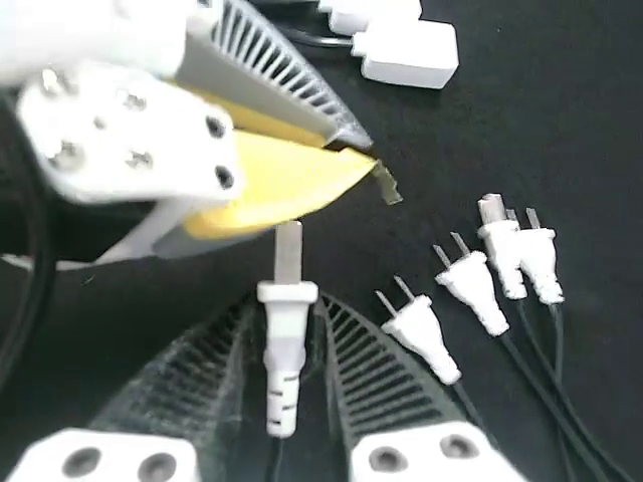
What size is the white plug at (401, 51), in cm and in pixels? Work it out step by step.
Real span ≈ 5.7 cm
Opposite edges: (352, 46), (457, 58)
Span in the image = √((457 − 352)² + (58 − 46)²) = 106 px
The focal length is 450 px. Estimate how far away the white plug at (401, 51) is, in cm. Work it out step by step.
Depth = focal length × real span ÷ span in the image = 450 × 5.7 ÷ 106 = 24.2 cm
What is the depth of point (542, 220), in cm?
24.9
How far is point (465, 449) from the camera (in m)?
0.078
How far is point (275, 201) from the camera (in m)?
0.112
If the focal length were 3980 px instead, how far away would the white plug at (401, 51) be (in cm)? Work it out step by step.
Depth = focal length × real span ÷ span in the image = 3980 × 5.7 ÷ 106 = 214.0 cm
